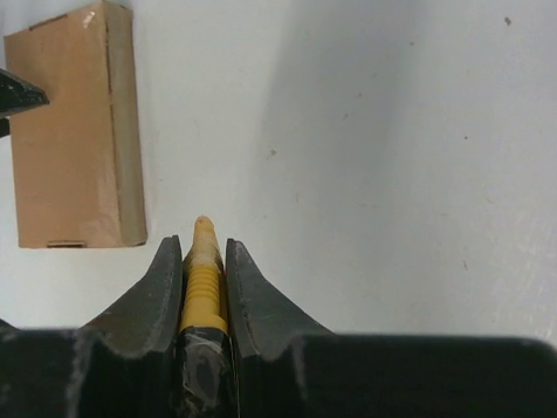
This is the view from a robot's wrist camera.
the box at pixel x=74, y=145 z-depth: 0.388 meters.
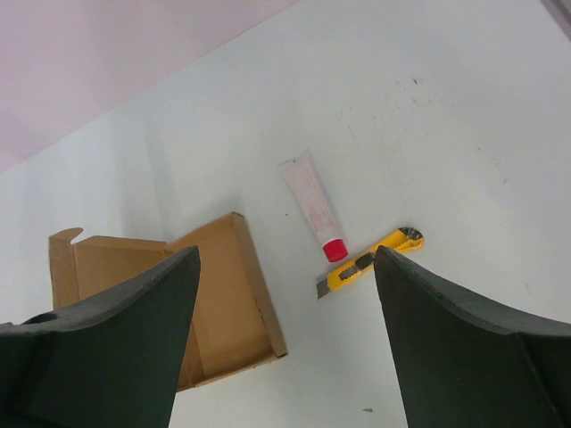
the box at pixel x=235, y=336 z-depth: 0.474 meters.
